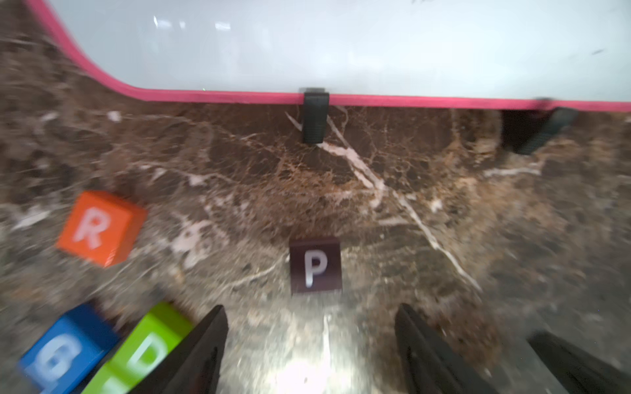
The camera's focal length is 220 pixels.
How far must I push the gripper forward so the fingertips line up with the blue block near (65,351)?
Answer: 0.5 centimetres
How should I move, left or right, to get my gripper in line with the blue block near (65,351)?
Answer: Left
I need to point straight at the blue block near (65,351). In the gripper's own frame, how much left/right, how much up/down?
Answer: 12.8 centimetres left; 3.4 centimetres down
